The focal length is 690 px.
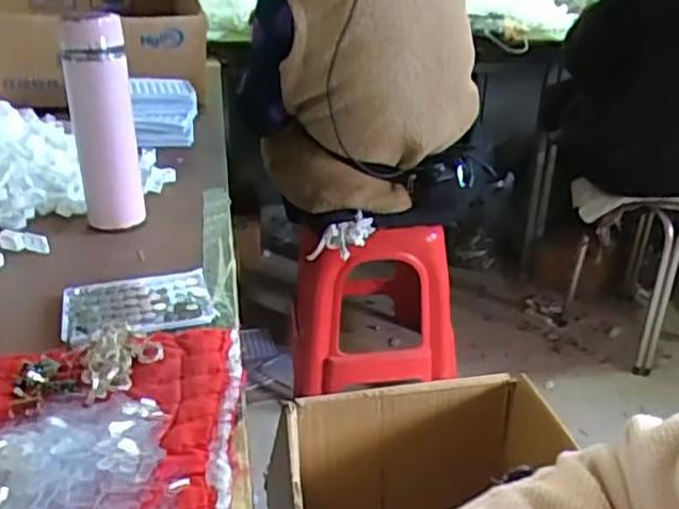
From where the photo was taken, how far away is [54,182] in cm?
88.2

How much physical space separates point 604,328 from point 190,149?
1.37 meters

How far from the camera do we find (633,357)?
5.793 ft

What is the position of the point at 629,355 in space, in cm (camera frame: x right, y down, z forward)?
(76.1, 26.4, 177.5)

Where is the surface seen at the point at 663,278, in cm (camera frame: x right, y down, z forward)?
(82.8, 6.1, 173.0)

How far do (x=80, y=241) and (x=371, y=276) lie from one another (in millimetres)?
1126

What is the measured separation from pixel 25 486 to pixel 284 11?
1179 mm

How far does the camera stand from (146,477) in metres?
0.45

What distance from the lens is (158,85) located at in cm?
111.3

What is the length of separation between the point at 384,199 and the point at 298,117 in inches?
9.13

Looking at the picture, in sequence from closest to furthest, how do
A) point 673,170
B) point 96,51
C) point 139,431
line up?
point 139,431 < point 96,51 < point 673,170

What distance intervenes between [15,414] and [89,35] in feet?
1.37

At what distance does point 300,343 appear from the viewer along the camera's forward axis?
165.8cm

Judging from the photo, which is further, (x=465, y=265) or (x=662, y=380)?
(x=465, y=265)

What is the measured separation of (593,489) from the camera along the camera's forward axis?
1.119 feet

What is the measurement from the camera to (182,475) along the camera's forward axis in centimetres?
45.8

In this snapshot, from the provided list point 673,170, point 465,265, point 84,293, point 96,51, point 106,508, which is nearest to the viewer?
point 106,508

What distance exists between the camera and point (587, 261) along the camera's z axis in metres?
1.92

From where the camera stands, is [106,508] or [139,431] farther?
[139,431]

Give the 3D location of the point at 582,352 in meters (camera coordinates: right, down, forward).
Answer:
(0.661, 0.268, 1.844)

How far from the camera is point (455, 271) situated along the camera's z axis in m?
2.18

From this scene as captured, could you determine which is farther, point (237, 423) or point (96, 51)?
point (96, 51)

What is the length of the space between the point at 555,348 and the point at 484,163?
29.85 inches
